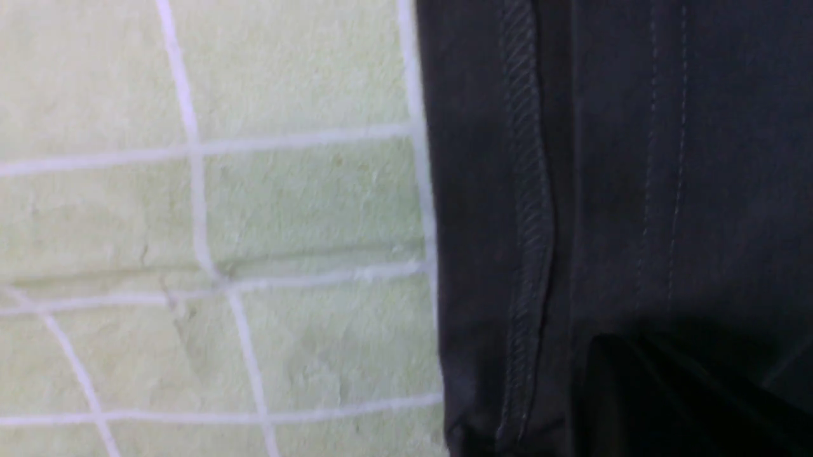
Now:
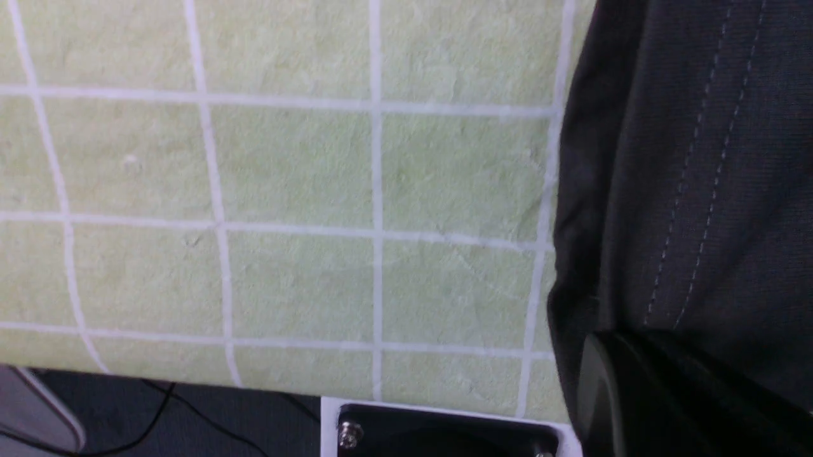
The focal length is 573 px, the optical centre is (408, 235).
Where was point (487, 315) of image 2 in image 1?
out of view
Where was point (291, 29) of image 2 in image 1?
[164, 369]
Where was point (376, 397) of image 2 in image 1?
out of view
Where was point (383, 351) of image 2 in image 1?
out of view
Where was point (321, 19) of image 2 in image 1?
[192, 358]
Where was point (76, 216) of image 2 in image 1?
out of view
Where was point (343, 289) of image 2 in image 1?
out of view
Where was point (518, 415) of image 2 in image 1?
out of view
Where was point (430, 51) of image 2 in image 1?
[307, 371]
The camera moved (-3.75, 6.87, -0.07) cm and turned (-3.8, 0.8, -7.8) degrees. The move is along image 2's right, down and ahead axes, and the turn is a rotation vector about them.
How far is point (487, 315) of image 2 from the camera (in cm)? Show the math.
In image 1: out of view, so can't triangulate
Depth by eye ≈ 18.1 cm
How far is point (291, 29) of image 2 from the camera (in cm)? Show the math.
In image 1: (164, 369)
Lens distortion: small
Corrected for the turn = (164, 369) rotated by (3.8, -0.8, 7.8) degrees = (144, 296)
Shift in y = 296 - 29 = 267 px
Pixels from centre = 296 - 235 = 61 px
Depth = (focal length × move down - pixels from centre × move ahead) / shift = (573 × 6.87 - 61 × (-0.07)) / 267 = (3936.51 - (-4.27)) / 267 = 3940.78 / 267 = 14.8 cm
